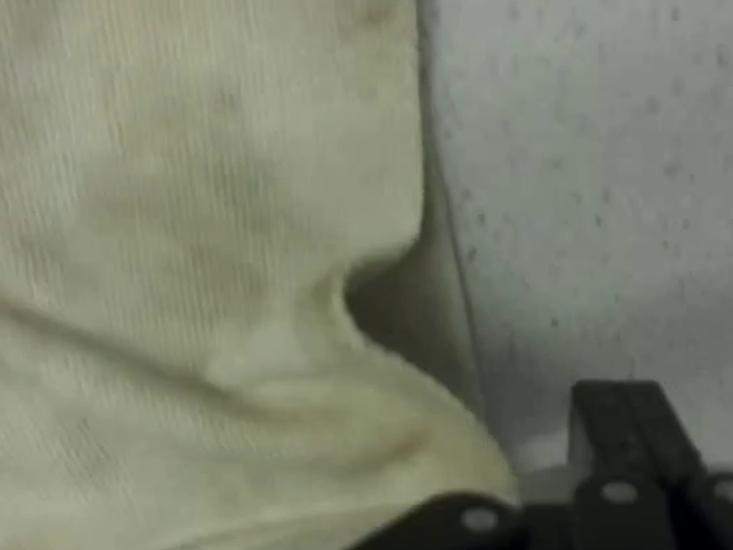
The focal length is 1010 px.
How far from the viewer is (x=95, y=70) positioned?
0.250 m

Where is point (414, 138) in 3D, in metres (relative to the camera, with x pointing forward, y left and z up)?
(0.260, -0.013, 0.035)

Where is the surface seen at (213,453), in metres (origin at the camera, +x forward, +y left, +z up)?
(0.290, 0.043, -0.051)

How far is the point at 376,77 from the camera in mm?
257

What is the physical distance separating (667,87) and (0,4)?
168mm

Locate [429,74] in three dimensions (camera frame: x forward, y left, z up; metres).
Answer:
(0.261, -0.017, 0.051)

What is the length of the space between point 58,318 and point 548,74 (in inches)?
5.64

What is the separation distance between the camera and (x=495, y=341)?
0.290 m

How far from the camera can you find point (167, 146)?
0.846 feet

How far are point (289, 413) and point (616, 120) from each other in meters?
0.122

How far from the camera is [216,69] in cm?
25.3

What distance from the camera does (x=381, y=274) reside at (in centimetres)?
27.7

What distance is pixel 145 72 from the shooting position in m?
0.251

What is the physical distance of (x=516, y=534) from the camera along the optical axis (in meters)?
0.118

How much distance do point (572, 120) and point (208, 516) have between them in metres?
0.154

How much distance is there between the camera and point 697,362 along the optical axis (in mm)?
301

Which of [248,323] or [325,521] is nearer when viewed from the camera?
[248,323]

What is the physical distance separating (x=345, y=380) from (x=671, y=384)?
0.331 feet

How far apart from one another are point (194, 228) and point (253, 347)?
37 mm

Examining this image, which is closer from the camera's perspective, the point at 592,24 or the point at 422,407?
the point at 592,24
